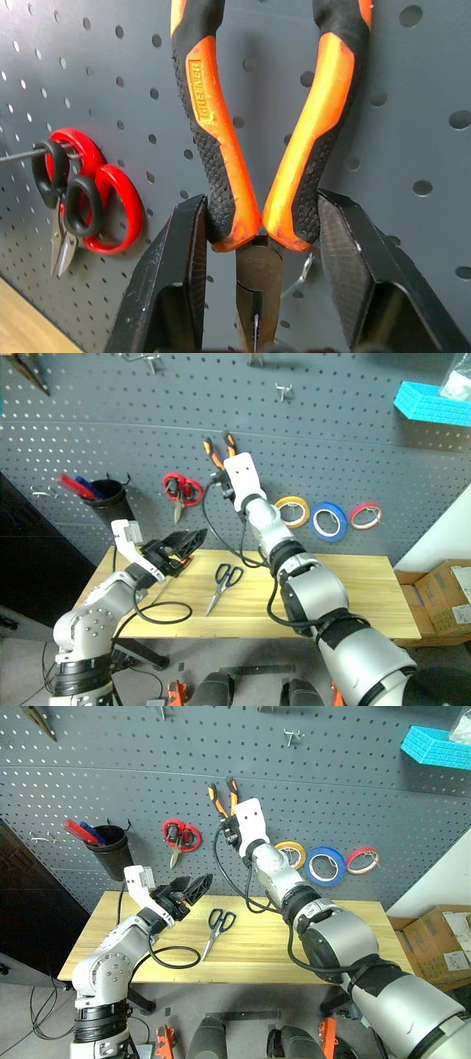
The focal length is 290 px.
Distance from camera to the spot at (117,122): does it exceed 11 inches? no
Let me check the distance from the spot at (311,124) to the pliers at pixel (230,153). 1.0 inches
Tell me the distance from the viewpoint to the pliers at pixel (230,153). 3.2 inches
Of the spot at (379,256) and the spot at (311,12), which sits deeper in the scene? the spot at (311,12)
How far away from the viewer does the spot at (34,43) sit? 7.0 inches
How much distance separates the camera from the spot at (177,158)? 5.8 inches
is the spot at (165,185) closer than 3.1 inches to the camera no
